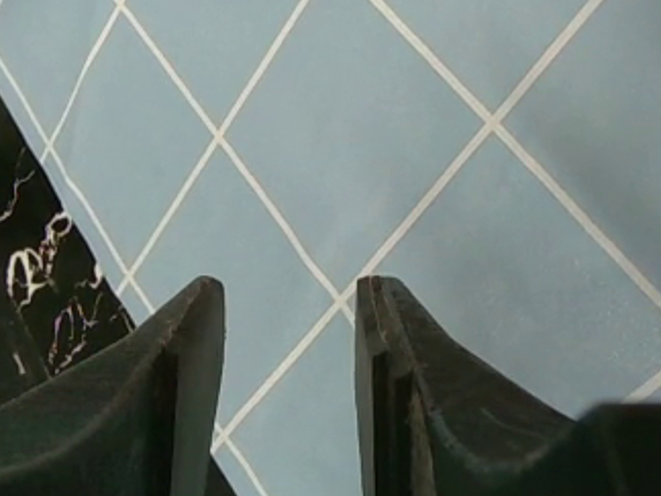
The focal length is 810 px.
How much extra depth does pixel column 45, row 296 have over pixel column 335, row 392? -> Roughly 4.5 in.
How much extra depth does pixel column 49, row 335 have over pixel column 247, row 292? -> Roughly 3.6 in.
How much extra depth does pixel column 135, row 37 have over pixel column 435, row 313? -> Roughly 3.1 in.
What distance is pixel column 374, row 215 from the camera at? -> Somewhere near 10.3 in.
